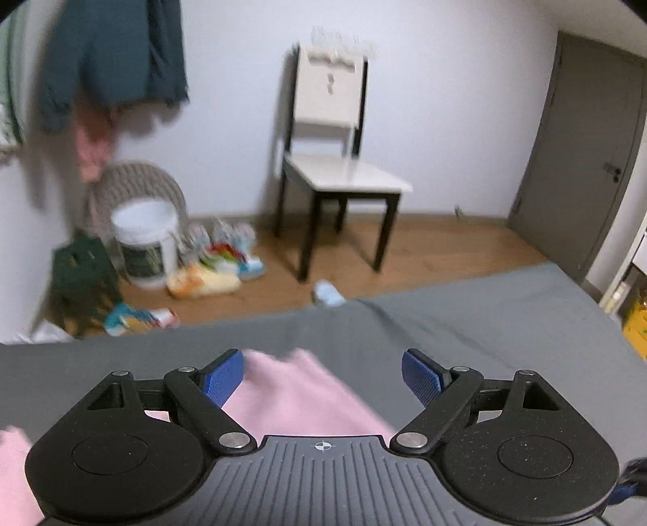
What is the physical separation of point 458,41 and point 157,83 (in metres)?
1.434

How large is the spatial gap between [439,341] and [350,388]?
5.39 inches

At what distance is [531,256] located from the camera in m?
1.965

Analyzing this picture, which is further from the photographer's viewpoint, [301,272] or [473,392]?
[301,272]

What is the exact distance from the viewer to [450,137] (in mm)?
1460

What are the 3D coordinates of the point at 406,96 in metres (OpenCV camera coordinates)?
(0.388, -0.907, 1.236)

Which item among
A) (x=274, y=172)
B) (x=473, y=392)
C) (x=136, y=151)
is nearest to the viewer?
(x=473, y=392)

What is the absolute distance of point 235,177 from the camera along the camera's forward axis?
4.054ft

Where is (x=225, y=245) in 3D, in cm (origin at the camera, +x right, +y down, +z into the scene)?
(-40.9, -17.2, 123.8)

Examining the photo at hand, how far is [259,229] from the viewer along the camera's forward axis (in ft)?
5.201

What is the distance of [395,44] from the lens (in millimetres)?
1063

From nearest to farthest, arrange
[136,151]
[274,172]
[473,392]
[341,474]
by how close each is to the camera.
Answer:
[341,474] < [473,392] < [136,151] < [274,172]

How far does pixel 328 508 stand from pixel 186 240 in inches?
52.26

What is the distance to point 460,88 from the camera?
1283 millimetres

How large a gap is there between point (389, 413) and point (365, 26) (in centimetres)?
143.8

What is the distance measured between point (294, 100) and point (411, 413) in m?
1.168

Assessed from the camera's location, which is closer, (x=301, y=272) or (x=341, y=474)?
(x=341, y=474)

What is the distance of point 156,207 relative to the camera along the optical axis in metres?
1.044

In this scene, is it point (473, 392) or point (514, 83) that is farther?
point (514, 83)

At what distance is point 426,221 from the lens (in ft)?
6.806

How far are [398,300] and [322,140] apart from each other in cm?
107.6

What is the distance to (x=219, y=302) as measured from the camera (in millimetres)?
1108

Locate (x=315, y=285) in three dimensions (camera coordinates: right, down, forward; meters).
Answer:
(-0.036, -0.009, 1.295)
